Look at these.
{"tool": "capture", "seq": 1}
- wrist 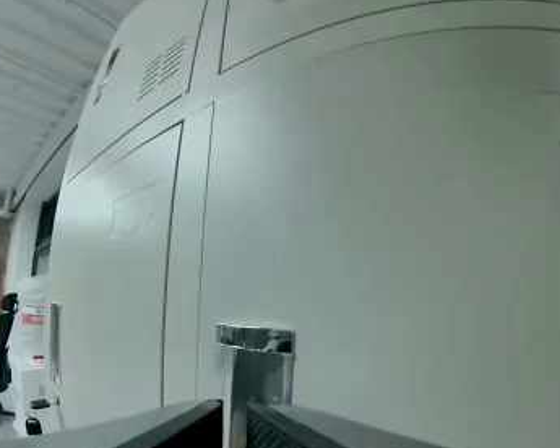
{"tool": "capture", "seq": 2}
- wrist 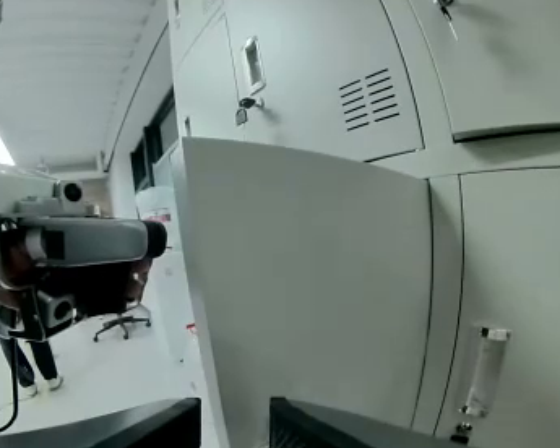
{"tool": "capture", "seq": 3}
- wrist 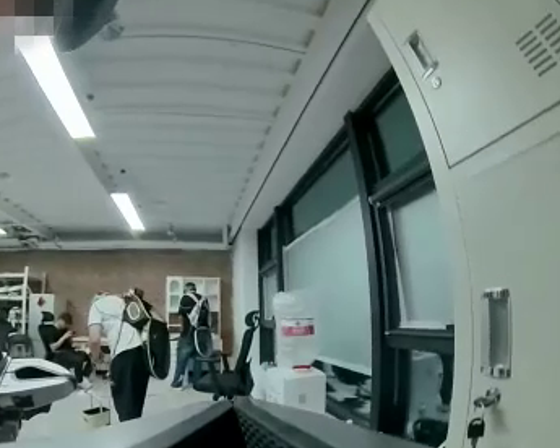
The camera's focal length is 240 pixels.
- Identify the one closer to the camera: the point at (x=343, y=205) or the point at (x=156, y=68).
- The point at (x=156, y=68)
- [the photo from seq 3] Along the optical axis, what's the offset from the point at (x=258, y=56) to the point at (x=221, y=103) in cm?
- 35.1 cm
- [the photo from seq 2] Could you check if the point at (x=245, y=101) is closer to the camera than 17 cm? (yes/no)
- No
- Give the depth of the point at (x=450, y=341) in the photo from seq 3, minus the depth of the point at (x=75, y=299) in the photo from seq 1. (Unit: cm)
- 72.1 cm
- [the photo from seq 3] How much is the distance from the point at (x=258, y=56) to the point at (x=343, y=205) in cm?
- 127.4 cm
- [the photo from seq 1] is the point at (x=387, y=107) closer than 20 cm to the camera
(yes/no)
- Yes
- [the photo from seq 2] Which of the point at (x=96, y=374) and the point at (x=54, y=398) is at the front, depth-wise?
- The point at (x=54, y=398)
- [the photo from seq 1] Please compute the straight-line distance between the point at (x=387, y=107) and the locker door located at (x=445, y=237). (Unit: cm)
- 6.1 cm
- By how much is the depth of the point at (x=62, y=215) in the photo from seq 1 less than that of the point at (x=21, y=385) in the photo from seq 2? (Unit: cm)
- 66.1 cm
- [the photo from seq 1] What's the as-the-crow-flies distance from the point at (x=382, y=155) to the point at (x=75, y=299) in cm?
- 28.1 cm
